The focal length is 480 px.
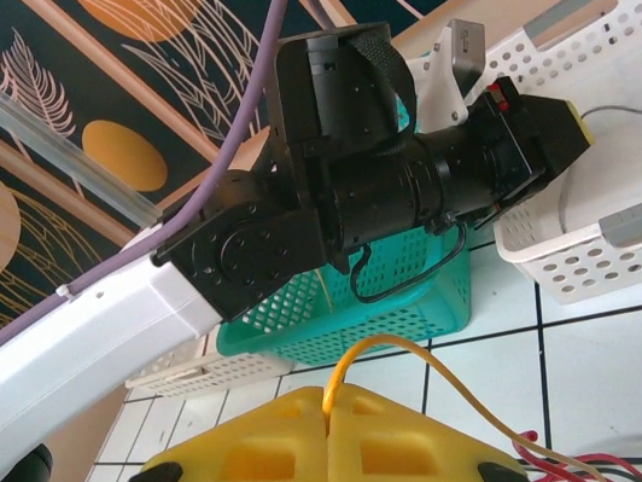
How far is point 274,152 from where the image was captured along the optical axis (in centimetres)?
26.1

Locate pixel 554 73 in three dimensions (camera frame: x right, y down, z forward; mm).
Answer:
(247, -177, 500)

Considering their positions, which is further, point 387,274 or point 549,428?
point 387,274

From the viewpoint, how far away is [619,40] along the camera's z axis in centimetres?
46.6

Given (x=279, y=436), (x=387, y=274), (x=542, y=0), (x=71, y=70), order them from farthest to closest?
(x=71, y=70) > (x=542, y=0) > (x=387, y=274) > (x=279, y=436)

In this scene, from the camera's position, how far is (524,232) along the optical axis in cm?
38.7

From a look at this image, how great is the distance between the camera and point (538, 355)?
356 millimetres

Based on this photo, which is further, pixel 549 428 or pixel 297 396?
pixel 549 428

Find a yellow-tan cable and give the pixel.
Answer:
(456,384)

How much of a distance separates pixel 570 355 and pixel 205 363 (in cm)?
36.6

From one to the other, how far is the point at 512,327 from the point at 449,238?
0.297ft

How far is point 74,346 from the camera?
0.24 m

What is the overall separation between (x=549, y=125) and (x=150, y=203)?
35.42 inches

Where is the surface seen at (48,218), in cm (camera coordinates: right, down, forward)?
(-51.8, -4.4, 89.7)

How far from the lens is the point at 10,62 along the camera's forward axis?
0.81 metres

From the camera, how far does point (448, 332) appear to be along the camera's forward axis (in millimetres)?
417

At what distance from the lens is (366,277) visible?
552 mm

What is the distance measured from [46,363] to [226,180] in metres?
0.13
